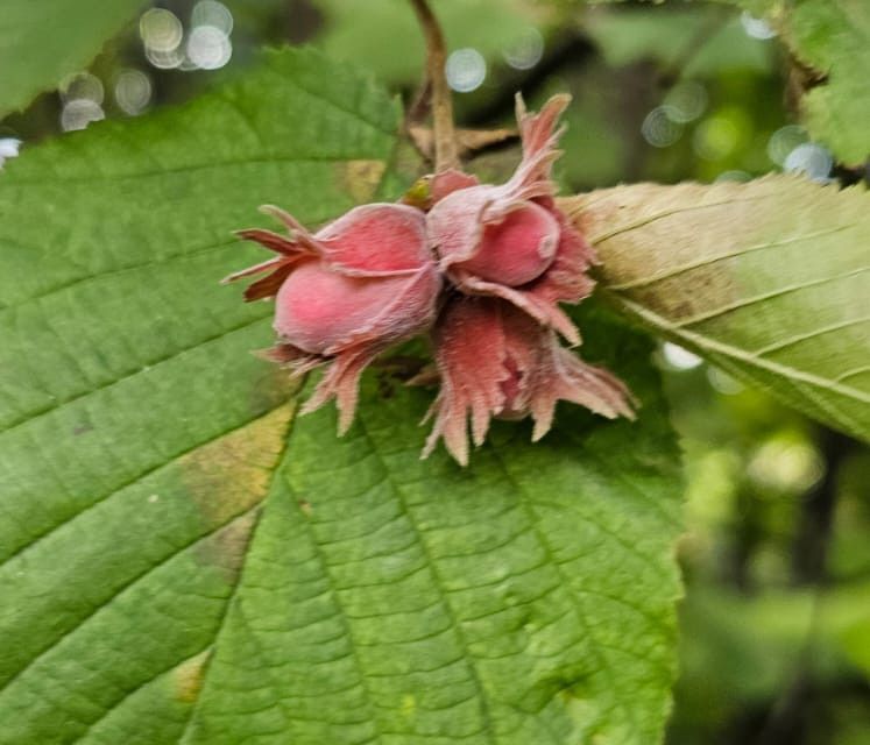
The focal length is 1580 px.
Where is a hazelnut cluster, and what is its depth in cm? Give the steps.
Location: (444, 295)
Opposite edges: (227, 277), (587, 295)
Size in pixels = sqrt((587 - 227)**2 + (295 - 277)**2) = 360 px
Real size ~ 4.8 cm
Distance = focal length * real size / size in pixels = 1580 * 4.8 / 360 = 21.1 cm
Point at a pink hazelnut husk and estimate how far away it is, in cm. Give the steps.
Location: (516, 231)
Opposite edges: (518, 96), (525, 312)
Size in pixels = sqrt((525 - 518)**2 + (312 - 96)**2) = 216 px
Real size ~ 2.9 cm
Distance = focal length * real size / size in pixels = 1580 * 2.9 / 216 = 21.2 cm
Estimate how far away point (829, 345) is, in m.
0.223
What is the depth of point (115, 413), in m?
0.236
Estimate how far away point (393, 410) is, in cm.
23.9
